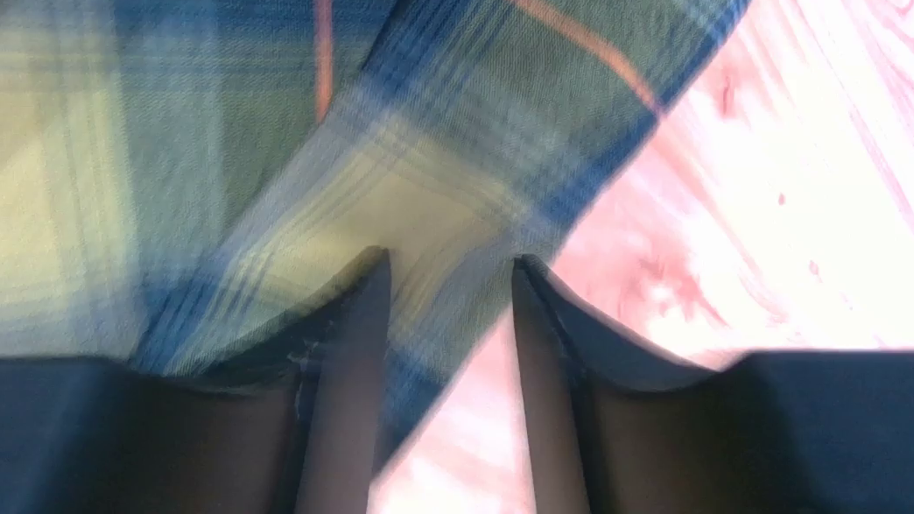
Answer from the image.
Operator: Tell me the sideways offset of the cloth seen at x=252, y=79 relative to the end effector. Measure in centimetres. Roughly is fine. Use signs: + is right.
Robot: -5
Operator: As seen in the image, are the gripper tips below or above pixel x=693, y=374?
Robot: above
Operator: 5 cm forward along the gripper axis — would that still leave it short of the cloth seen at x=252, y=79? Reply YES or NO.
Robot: NO
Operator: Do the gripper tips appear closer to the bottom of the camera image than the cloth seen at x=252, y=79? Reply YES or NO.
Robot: YES
